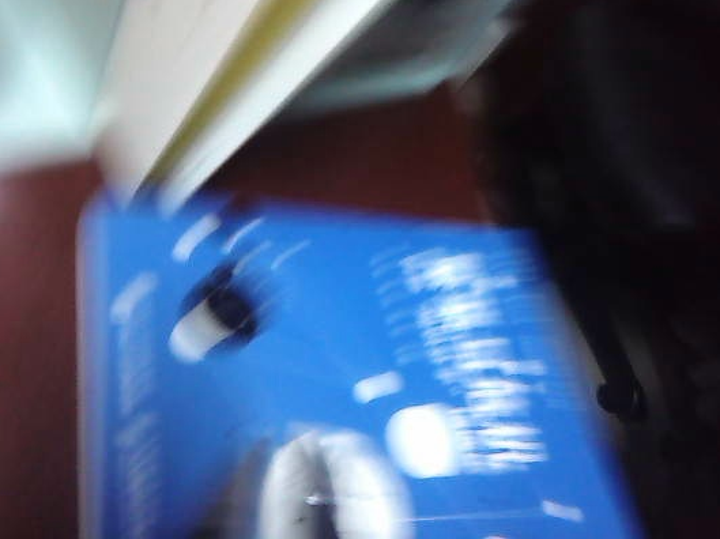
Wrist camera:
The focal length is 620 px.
Operator: How far must you still advance to be level with the blue cover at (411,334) (cm)? Leave out the unit.
Robot: 15.5
Operator: Which way is the blue cover from the fingertips, left or right, and how far (cm)? Leave out the unit. Positive means right.
Robot: +4.2
